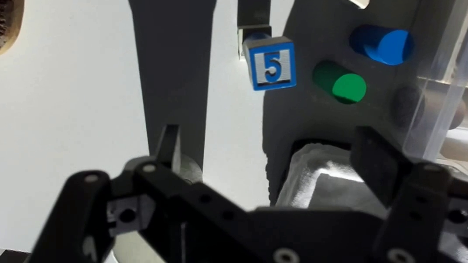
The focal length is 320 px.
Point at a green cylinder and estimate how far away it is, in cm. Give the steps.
Position in the image: (335, 79)
Opposite edges: (331, 96), (346, 69)
Size in pixels = √((346 − 331)² + (96 − 69)²) = 31 px
True size ≈ 2.7 cm
Distance from the camera = focal length × true size / size in pixels = 320 × 2.7 / 31 = 27.9 cm
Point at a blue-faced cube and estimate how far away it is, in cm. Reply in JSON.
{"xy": [269, 52], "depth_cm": 20.5}
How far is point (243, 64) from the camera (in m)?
0.332
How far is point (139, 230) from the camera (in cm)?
11.7
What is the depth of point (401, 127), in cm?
30.5
